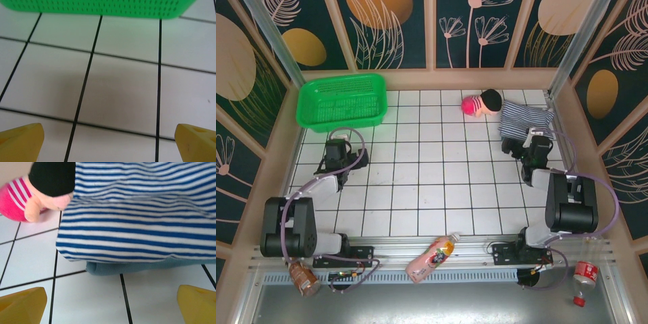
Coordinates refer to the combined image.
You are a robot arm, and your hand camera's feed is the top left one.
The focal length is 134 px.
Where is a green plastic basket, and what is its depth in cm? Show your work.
Location: (95, 8)
Opposite edges: (11, 9), (186, 9)
Size in pixels = 186 - 11 = 175 px
True size ~ 27.4 cm
Distance = focal length * true size / size in pixels = 134 * 27.4 / 175 = 21.0 cm
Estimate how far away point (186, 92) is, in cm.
17.8
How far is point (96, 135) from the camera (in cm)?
15.5
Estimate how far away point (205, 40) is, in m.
0.213
